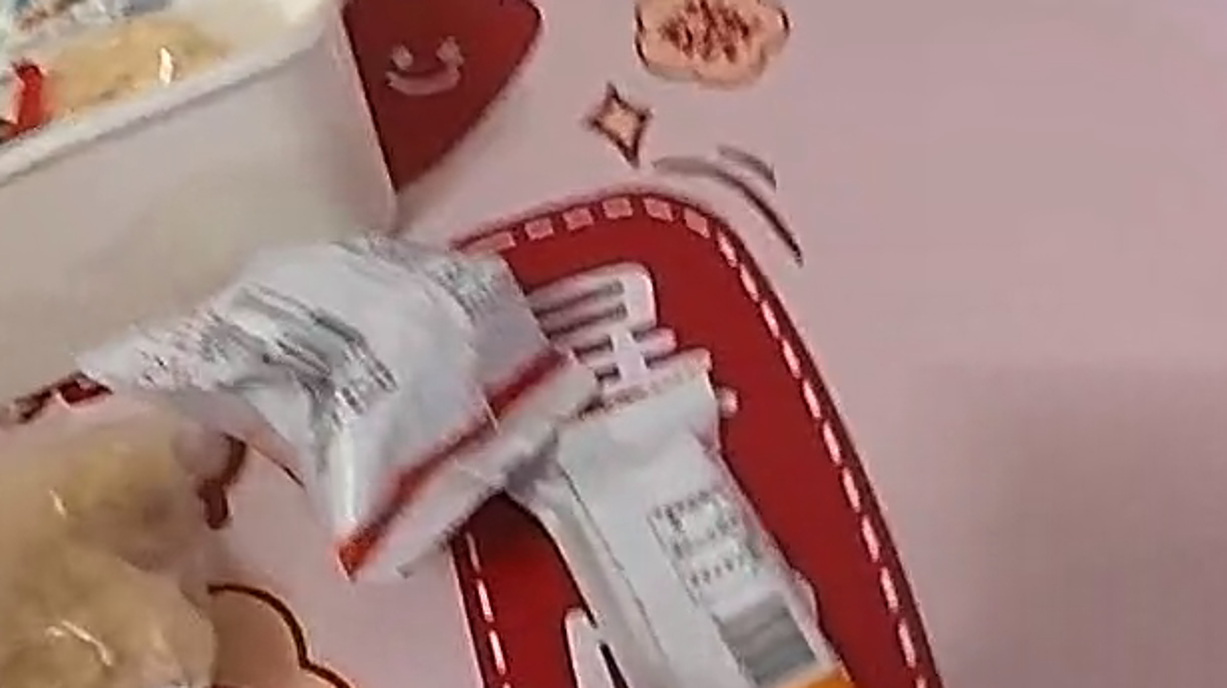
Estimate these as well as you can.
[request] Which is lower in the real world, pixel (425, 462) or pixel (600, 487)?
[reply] pixel (600, 487)
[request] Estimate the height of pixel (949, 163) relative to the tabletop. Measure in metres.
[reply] 0.000
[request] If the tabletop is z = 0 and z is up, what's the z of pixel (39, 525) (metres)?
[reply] 0.035
